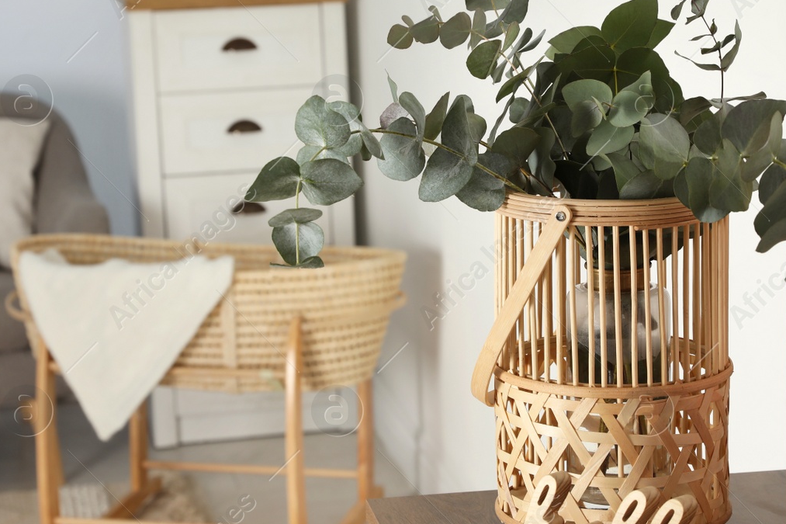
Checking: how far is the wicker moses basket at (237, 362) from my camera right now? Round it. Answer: 344 cm
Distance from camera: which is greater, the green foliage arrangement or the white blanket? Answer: The white blanket
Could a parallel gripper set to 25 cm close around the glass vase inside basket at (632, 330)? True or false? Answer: True
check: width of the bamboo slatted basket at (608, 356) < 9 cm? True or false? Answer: False
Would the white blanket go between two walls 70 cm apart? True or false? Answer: True
